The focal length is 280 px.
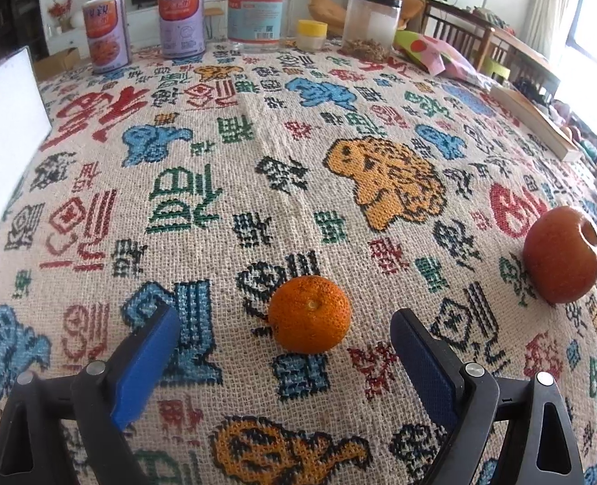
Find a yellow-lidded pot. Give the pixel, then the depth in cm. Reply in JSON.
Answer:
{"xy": [312, 34], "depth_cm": 33.4}

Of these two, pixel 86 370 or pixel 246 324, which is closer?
pixel 86 370

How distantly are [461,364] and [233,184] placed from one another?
0.150m

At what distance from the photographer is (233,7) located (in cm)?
27.4

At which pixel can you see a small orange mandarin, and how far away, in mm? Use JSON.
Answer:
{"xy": [310, 314], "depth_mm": 100}

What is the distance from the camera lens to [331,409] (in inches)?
3.90

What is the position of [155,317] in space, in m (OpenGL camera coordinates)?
(-0.052, -0.028, -0.092)

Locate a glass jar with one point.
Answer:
(258,13)

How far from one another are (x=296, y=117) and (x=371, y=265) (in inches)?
5.73

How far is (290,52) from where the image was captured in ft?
1.120

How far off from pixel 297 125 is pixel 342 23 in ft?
5.870

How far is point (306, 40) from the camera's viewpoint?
1.124 ft

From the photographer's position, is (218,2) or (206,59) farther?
(218,2)

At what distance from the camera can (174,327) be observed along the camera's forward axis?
100mm

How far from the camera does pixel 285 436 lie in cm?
9.1

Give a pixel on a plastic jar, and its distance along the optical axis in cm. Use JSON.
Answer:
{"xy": [371, 23], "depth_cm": 32.3}

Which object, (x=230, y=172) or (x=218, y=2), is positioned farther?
(x=218, y=2)

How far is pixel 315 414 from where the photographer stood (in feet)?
0.320

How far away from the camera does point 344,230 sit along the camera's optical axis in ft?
0.512

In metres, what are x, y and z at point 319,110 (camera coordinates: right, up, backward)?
(0.020, 0.117, -0.232)

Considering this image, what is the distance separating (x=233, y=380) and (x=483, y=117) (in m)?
0.422
